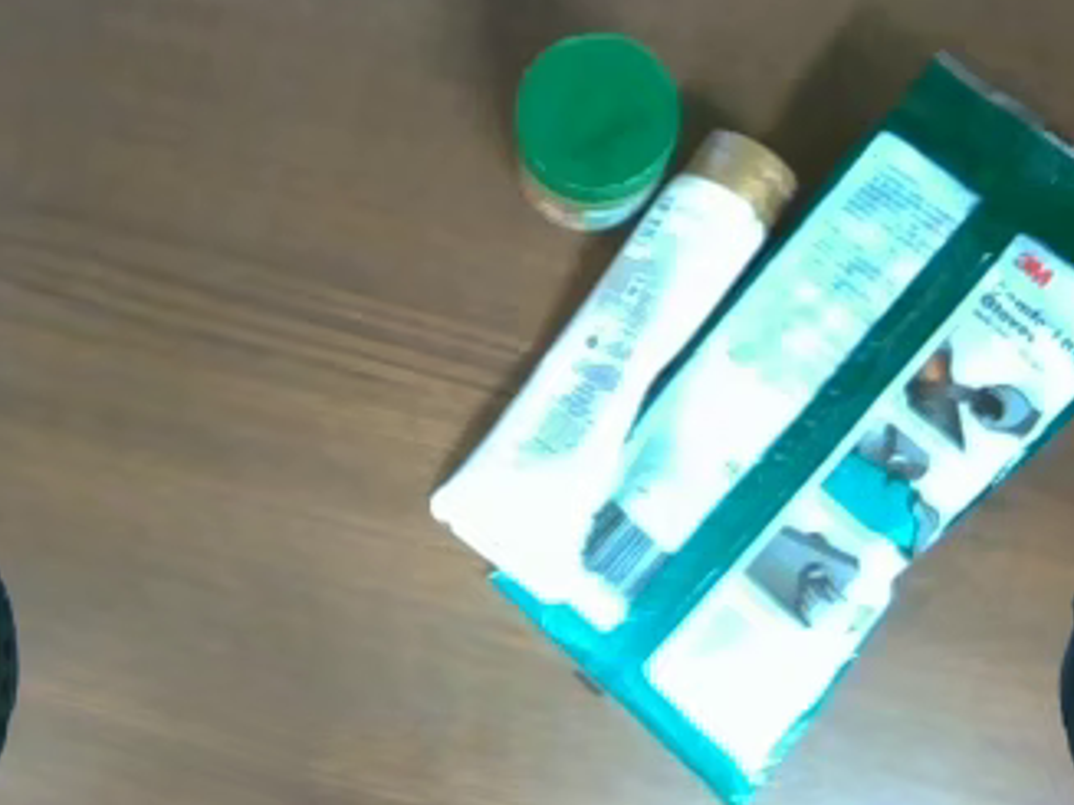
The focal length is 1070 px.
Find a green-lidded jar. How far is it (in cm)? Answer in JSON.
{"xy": [596, 123], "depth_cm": 42.8}
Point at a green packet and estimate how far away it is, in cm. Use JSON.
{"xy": [983, 271], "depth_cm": 43.6}
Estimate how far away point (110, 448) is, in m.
0.489
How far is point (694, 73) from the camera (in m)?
0.522
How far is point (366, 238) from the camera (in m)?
0.506
